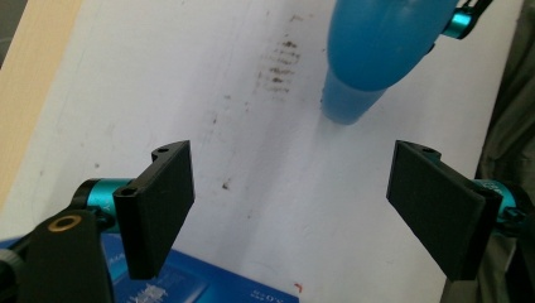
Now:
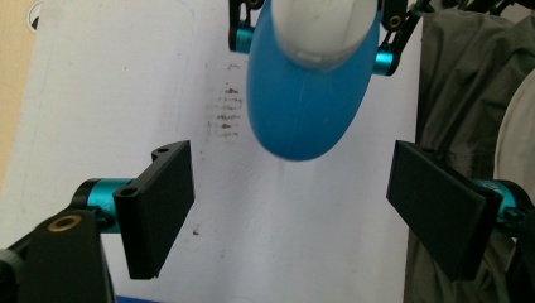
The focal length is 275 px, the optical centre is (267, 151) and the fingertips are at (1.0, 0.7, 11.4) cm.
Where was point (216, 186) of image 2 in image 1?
[255, 141]
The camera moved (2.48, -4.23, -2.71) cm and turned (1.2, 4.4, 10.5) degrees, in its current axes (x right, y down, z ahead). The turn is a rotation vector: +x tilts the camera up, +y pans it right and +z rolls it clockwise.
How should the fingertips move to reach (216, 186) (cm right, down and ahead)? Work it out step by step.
In image 1: (255, 141)
Lens distortion: small
Without the rotation = (255, 141) rotated by (-1.2, -4.4, -10.5) degrees = (233, 151)
Shift in y = 151 - 186 = -35 px
Pixels from centre = 151 - 151 = 0 px
Depth = (focal length · move down - pixels from centre · move ahead) / shift = (275 · (-4.23) - 0 · (-2.71)) / (-35) = (-1163.25 - 0) / (-35) = -1163.25 / (-35) = 33.2 cm
Right of the camera = (x - centre x) · depth / focal length = (216 - 267) · 33.2 / 275 = -6.2 cm
Down from the camera = (y - centre y) · depth / focal length = (186 - 151) · 33.2 / 275 = 4.2 cm
Offset = (right, down, depth) - fingertips = (-6.2, 4.2, 33.2) - (1.0, 0.7, 11.4) = (-7.2, 3.5, 21.8) cm
If I closed now, would that point be between the fingertips? no
